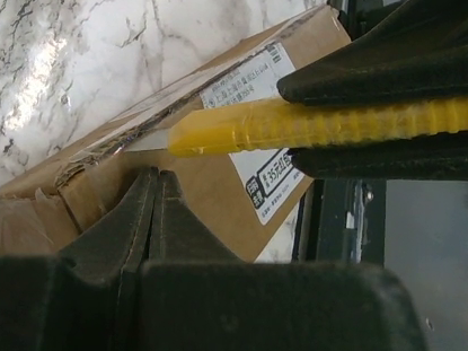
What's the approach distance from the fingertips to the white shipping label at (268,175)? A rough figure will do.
30 millimeters
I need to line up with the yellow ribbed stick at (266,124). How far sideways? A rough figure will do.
right: 30 millimeters
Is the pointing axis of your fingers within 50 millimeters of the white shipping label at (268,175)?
no
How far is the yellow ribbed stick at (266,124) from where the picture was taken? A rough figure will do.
117 millimeters
